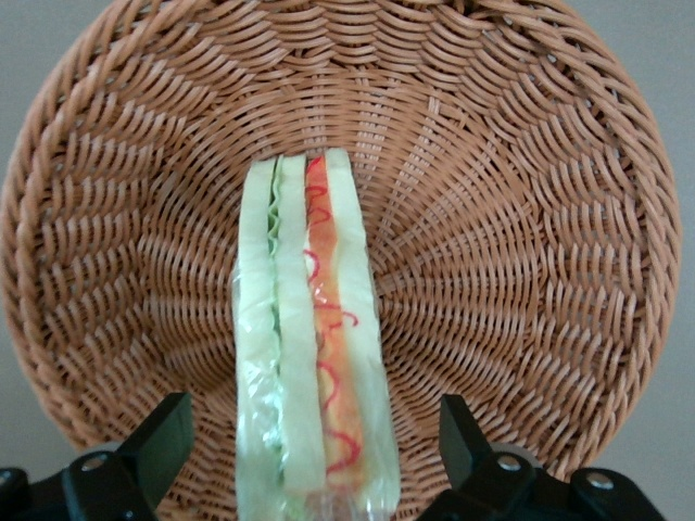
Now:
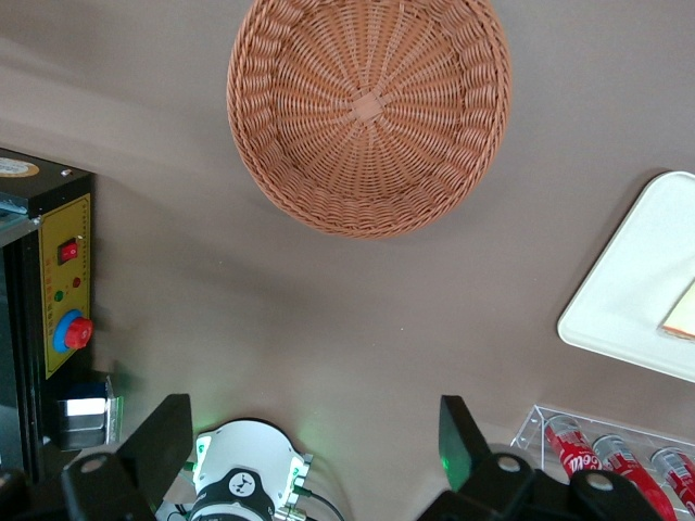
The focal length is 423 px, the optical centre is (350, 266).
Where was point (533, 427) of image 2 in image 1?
out of view
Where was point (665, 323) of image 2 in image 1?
out of view
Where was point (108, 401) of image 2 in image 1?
out of view
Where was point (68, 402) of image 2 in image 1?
out of view
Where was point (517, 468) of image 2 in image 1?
on the gripper
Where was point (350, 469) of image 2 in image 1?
out of view
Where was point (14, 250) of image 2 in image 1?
out of view
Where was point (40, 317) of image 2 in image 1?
out of view
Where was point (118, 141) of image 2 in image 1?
out of view
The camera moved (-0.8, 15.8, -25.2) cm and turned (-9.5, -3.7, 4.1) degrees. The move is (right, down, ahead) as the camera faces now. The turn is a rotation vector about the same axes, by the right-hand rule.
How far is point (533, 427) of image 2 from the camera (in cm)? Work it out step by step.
Same point in image 1: out of view, so can't triangulate
Estimated depth: about 68.9 cm
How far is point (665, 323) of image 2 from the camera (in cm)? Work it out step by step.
Same point in image 1: out of view, so can't triangulate
Estimated depth: about 60.2 cm
